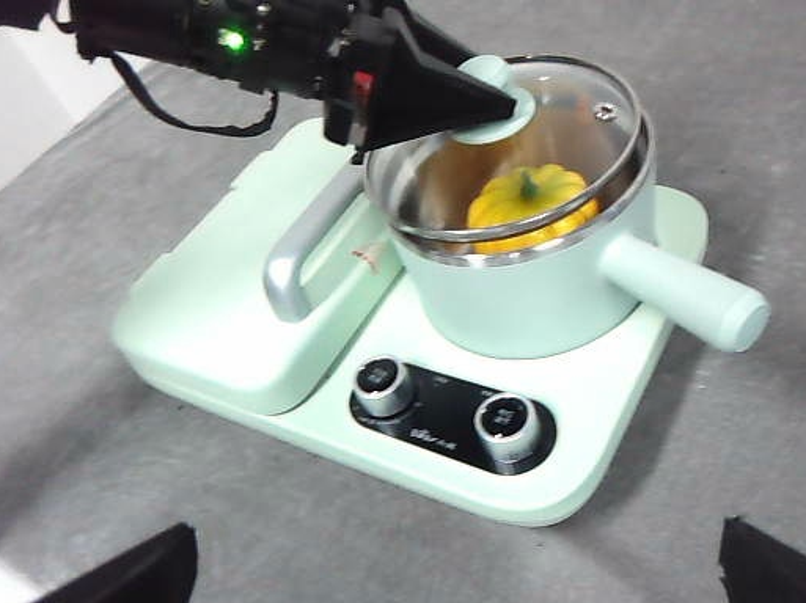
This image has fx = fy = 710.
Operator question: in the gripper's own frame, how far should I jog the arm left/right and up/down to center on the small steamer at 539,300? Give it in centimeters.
right 4.4 centimeters; down 2.8 centimeters
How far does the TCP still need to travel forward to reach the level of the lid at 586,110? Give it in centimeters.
32.2 centimeters
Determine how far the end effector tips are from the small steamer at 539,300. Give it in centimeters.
27.0 centimeters
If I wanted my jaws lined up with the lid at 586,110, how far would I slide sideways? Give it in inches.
right 2.9 inches
